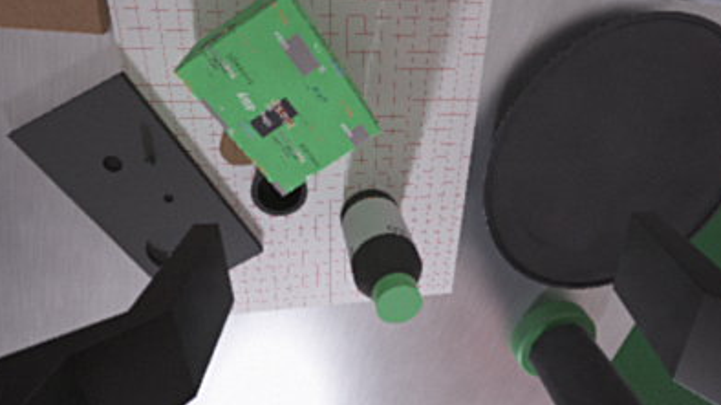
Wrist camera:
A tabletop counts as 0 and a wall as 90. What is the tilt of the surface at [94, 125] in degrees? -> About 0°
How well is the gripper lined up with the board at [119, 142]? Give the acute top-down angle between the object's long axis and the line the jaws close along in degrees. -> About 65°
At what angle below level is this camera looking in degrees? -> About 60°
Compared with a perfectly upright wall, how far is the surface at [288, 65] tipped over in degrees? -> About 90°
